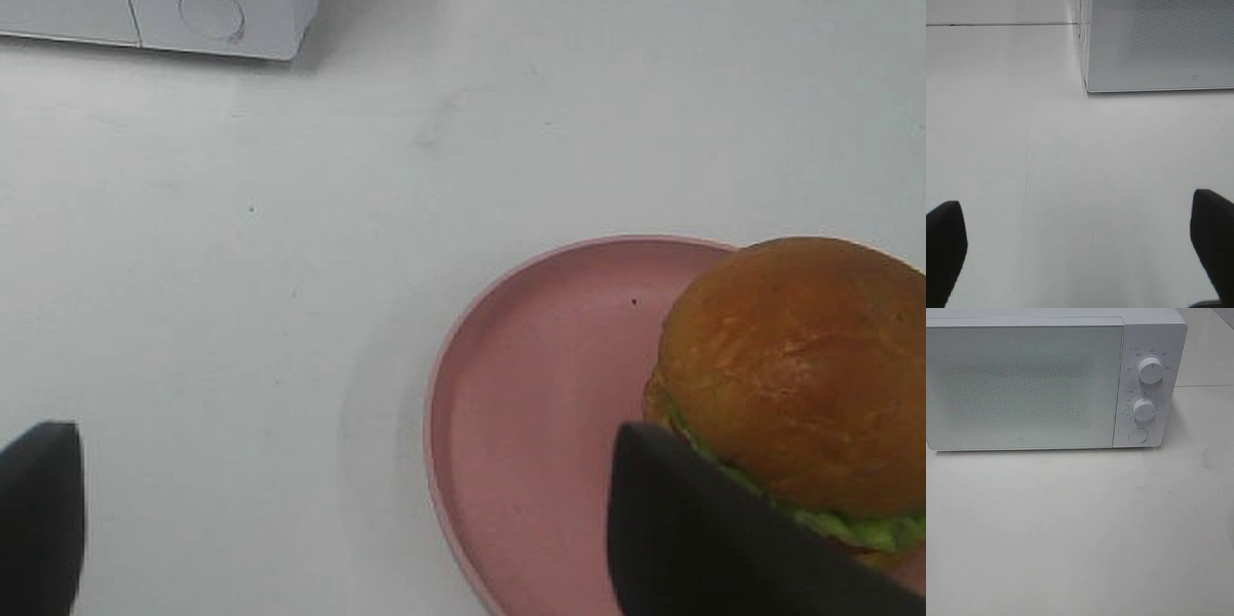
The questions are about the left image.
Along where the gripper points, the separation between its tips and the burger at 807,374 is 6.0 inches.
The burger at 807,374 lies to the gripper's right.
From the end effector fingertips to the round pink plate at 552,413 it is 11.4 inches.
